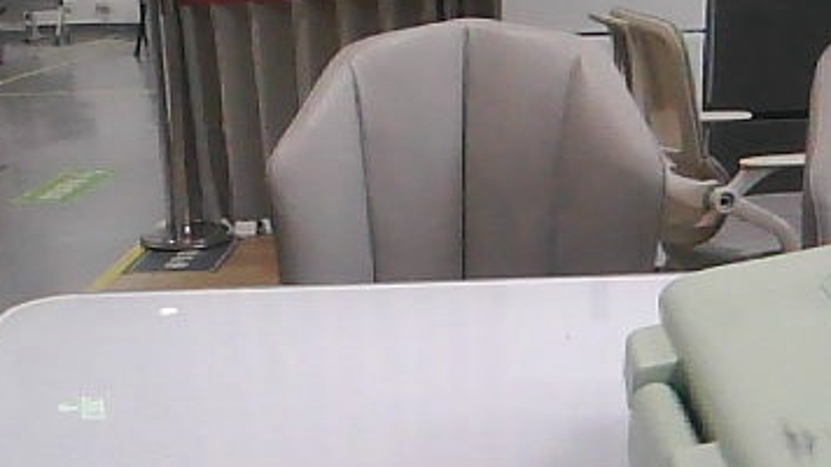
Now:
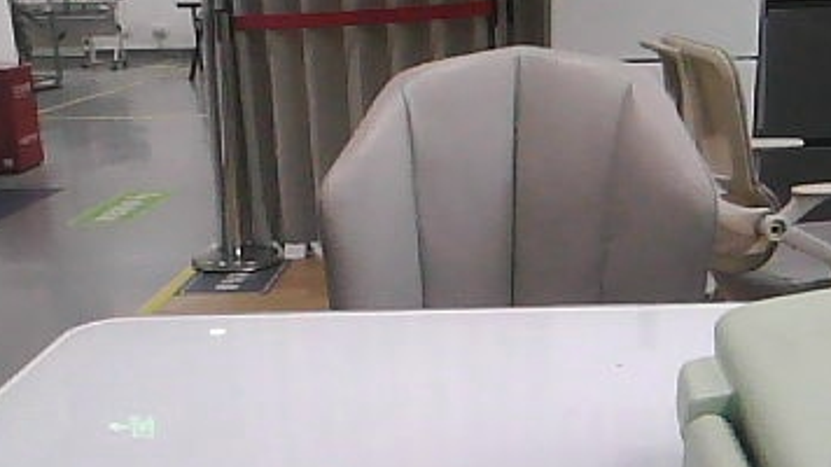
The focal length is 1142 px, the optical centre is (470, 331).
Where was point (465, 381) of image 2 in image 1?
[416, 355]
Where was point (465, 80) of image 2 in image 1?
[413, 53]
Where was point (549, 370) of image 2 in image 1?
[500, 342]
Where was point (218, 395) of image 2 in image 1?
[165, 373]
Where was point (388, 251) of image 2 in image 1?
[338, 226]
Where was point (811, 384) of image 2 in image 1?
[755, 350]
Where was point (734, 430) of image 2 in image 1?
[679, 398]
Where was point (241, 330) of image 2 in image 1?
[192, 308]
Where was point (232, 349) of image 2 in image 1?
[179, 326]
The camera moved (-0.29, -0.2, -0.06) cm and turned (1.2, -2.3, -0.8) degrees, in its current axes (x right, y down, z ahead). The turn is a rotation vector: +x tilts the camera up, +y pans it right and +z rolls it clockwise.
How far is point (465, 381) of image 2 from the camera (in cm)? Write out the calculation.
Match in image 1: (416, 355)
Lens distortion: small
Corrected for the turn = (416, 355) rotated by (-1.2, 2.3, 0.8) degrees = (461, 378)
Shift in x = 461 - 465 = -4 px, too small to triangulate
Estimated depth ~ 77.4 cm
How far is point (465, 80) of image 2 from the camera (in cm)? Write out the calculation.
Match in image 1: (413, 53)
Lens distortion: small
Corrected for the turn = (413, 53) rotated by (-1.2, 2.3, 0.8) degrees = (463, 78)
Shift in x = 463 - 465 = -2 px, too small to triangulate
Estimated depth ~ 143.2 cm
